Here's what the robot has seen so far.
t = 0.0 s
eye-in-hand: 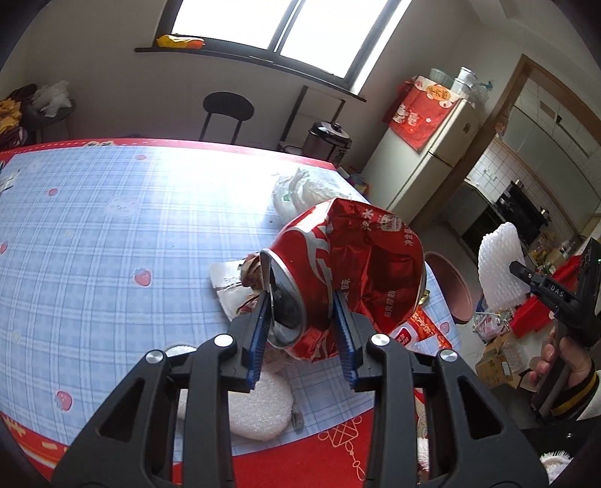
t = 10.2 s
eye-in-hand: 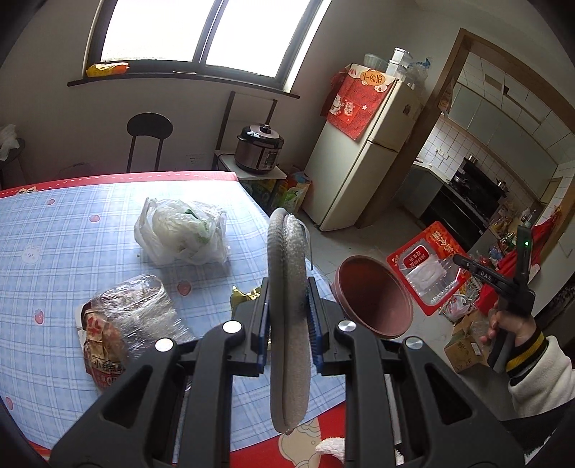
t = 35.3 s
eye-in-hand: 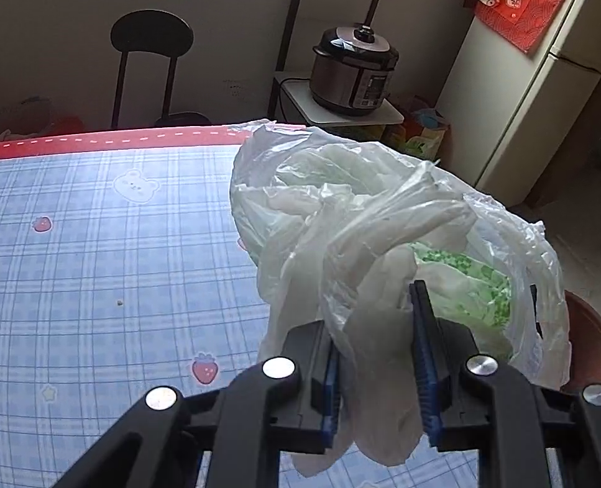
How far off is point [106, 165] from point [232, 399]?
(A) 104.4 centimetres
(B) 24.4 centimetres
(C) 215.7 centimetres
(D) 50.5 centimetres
D
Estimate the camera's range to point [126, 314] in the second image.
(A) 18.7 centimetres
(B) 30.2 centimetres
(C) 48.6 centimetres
A
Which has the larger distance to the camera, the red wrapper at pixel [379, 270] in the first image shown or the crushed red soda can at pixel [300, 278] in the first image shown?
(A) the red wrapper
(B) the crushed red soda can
A
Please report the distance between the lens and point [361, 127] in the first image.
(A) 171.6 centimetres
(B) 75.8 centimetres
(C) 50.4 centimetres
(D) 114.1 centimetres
A
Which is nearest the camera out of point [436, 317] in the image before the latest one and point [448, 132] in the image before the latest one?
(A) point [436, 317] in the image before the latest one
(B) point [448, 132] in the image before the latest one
A
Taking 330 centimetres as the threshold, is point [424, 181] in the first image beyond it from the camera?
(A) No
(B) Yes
A
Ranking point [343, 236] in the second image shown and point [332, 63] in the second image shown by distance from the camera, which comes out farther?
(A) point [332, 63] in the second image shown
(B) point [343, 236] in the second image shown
B
